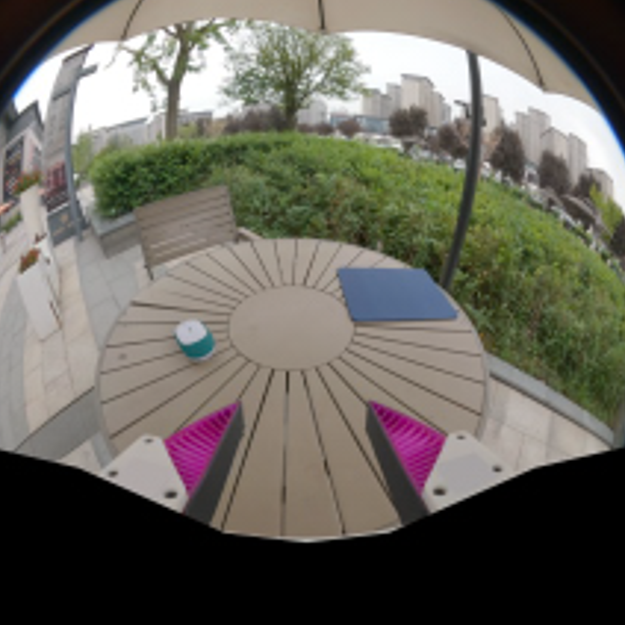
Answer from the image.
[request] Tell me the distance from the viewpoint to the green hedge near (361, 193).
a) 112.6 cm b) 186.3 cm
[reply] b
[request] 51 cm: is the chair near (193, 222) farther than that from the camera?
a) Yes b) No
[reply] a
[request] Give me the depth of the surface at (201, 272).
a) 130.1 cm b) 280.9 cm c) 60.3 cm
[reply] c
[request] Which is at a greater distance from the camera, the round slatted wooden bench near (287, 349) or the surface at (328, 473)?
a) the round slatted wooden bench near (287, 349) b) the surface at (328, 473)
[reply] a
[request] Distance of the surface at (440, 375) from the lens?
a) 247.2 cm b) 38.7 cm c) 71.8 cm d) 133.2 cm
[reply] b
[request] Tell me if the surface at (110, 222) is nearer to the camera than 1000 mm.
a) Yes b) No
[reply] b
